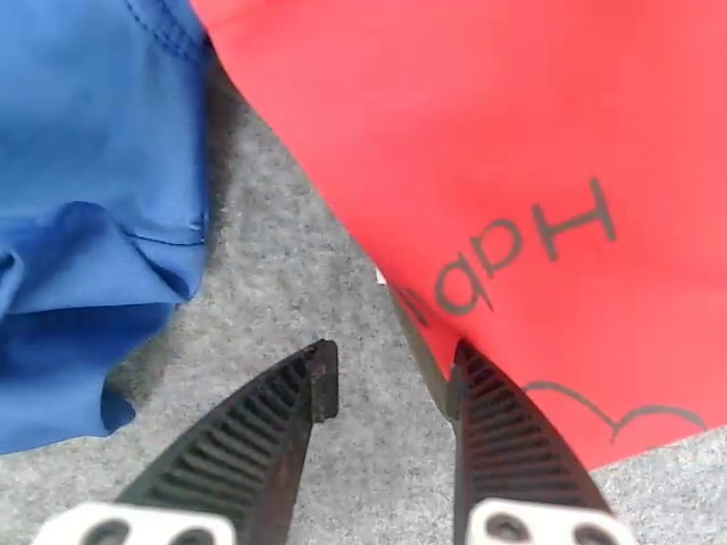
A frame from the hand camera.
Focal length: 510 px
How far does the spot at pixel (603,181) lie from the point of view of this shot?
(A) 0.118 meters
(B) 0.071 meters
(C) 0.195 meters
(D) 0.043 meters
A
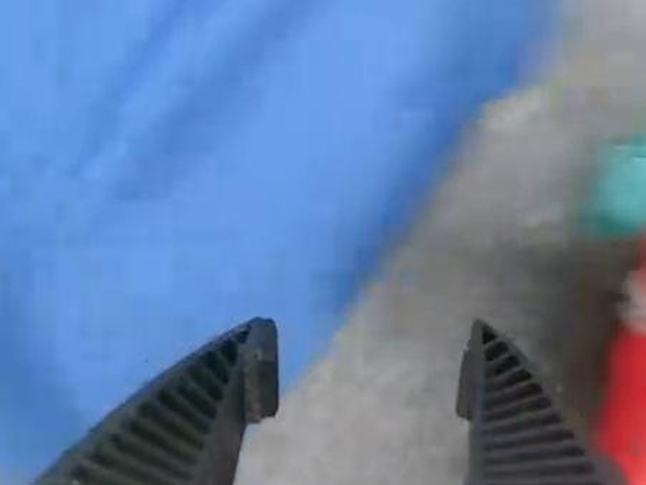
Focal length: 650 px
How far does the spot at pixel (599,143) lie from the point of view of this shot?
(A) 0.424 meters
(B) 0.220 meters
B
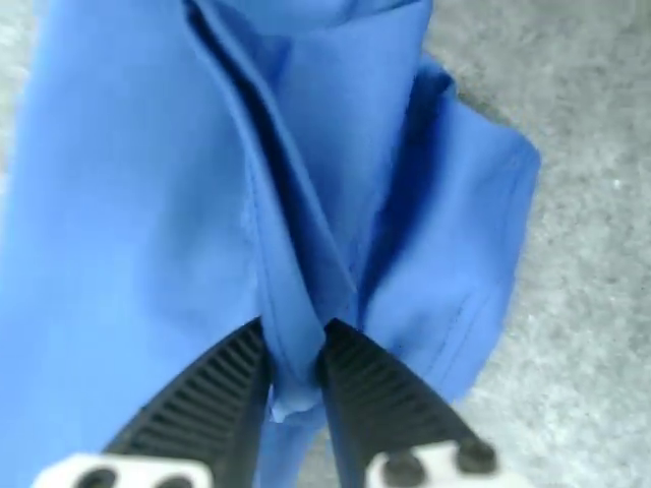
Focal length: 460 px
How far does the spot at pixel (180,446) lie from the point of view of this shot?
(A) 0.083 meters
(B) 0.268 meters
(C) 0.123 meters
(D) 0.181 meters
A
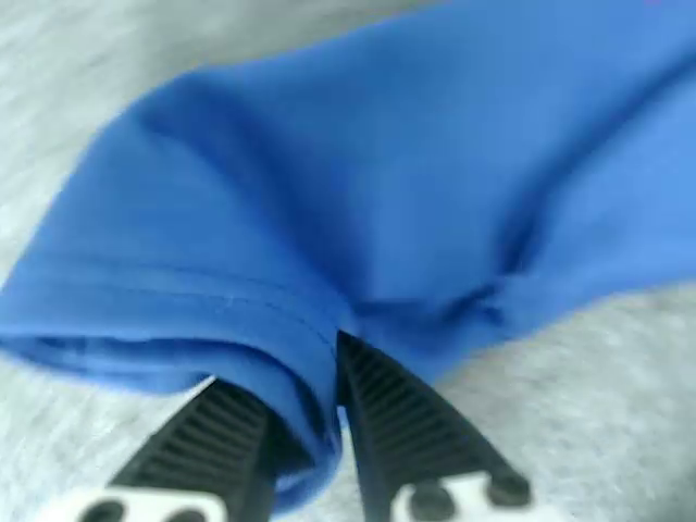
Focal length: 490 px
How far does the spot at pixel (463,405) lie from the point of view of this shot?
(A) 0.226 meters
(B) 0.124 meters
A
